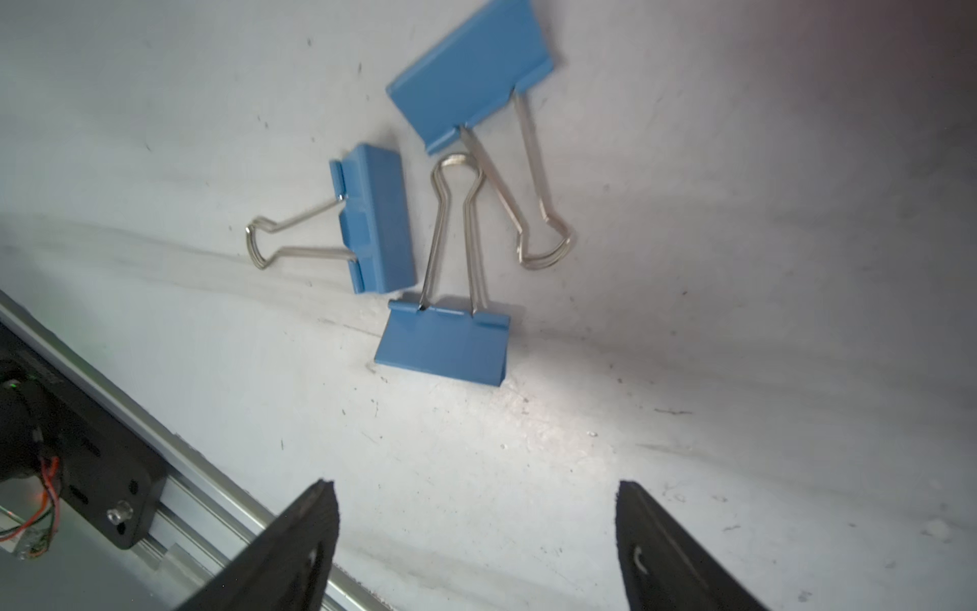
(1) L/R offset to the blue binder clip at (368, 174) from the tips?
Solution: Roughly 42 millimetres to the left.
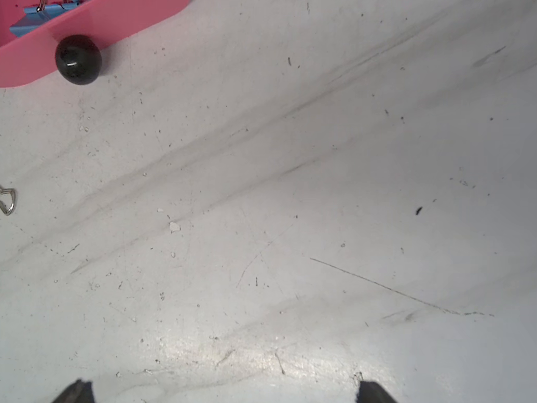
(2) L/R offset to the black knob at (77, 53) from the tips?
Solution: Roughly 102 millimetres to the left.
